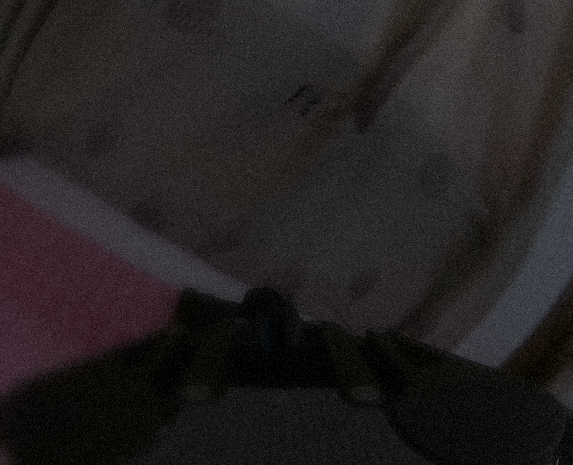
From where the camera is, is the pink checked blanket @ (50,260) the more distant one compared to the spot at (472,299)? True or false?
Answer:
False.
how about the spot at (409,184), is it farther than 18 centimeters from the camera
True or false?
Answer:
True.
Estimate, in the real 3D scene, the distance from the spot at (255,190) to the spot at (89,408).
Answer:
38.8 centimeters.
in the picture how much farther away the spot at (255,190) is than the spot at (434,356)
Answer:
34.7 centimeters.
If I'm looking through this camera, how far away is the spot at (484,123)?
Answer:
39.7 centimeters.
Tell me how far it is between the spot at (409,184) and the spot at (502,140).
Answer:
22.9 centimeters.
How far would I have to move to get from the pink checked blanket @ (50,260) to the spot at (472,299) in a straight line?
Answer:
77.4 centimeters.
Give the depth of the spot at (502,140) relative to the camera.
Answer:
41.2 centimeters.
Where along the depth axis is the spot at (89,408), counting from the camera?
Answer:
4.3 centimeters.
